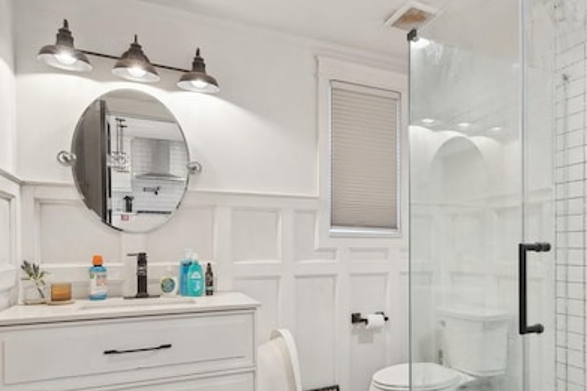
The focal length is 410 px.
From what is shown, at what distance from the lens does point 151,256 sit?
7.24ft

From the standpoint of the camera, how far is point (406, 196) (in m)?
2.72

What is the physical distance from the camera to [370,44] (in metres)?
2.62

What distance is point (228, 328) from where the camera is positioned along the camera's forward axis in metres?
1.77

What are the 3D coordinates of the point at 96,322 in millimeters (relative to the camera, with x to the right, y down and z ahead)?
(-732, 491, 1634)

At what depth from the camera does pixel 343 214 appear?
2600 mm

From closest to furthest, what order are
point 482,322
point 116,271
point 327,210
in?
point 482,322, point 116,271, point 327,210

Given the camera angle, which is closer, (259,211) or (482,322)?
(482,322)

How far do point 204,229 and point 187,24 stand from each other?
109cm

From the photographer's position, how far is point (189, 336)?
172 centimetres

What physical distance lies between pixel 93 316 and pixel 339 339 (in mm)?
1357

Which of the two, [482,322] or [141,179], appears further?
[141,179]

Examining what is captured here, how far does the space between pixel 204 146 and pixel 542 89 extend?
1.67m

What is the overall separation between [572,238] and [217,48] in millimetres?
2013

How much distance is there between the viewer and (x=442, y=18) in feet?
5.45

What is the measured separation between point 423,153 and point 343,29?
1104mm

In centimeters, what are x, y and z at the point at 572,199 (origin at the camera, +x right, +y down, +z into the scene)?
(101, 1, 137)

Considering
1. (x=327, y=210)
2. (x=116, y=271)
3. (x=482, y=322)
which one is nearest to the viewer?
(x=482, y=322)

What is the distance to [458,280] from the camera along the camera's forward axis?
1533 mm

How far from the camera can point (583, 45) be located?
4.45ft

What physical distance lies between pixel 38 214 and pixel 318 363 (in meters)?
1.61

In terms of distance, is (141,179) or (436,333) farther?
(141,179)

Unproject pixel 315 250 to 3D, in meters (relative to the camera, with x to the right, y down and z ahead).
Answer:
(0.14, 0.34, 2.48)
